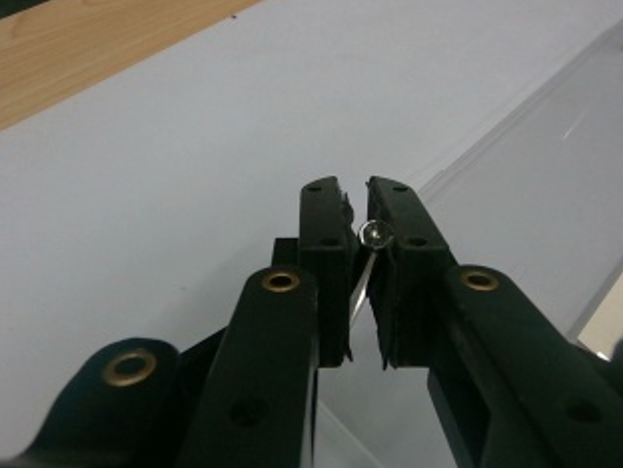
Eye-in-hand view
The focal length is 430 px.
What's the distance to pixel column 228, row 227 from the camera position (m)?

I'd say 0.158 metres.

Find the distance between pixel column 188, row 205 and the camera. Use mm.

Estimated at 162 millimetres.

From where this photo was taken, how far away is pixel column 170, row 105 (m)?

Roughly 0.188 metres.

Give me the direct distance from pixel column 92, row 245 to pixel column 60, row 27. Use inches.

Somewhere around 6.0 inches.

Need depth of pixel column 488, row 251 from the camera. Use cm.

Around 15.9 centimetres.

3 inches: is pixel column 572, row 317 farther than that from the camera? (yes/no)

Yes.

